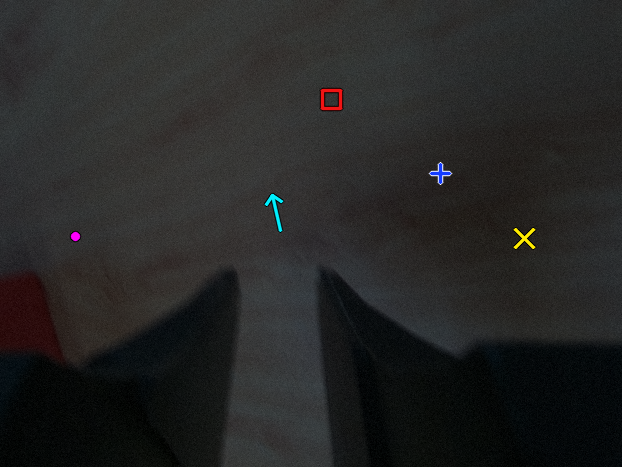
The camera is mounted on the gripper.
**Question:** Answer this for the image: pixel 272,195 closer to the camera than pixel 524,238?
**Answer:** No.

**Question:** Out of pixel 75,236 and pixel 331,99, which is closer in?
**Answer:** Pixel 331,99.

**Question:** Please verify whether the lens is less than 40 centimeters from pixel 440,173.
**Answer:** Yes.

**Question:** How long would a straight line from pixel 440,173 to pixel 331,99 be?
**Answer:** 5.6 centimeters.

